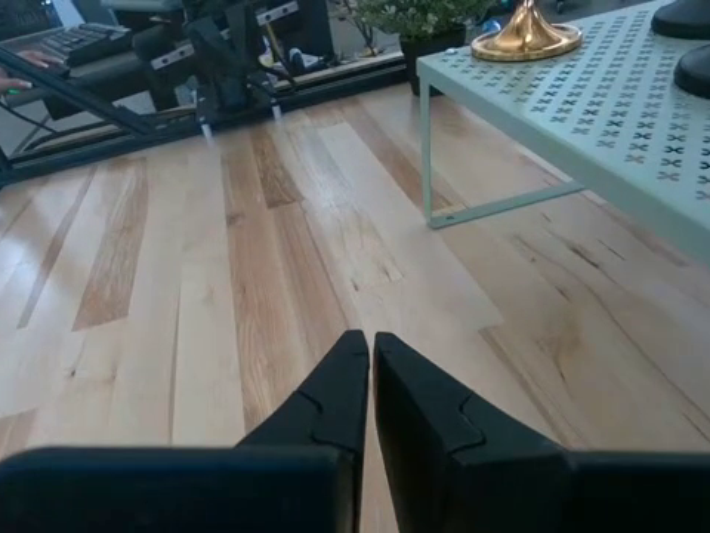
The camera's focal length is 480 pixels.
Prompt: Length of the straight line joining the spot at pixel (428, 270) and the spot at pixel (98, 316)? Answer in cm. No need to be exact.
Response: 26 centimeters

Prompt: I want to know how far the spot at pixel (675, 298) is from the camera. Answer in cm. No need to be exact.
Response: 30 centimeters

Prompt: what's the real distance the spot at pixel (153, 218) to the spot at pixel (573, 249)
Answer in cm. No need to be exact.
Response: 40 centimeters

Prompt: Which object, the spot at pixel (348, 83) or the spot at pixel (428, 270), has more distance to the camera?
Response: the spot at pixel (348, 83)

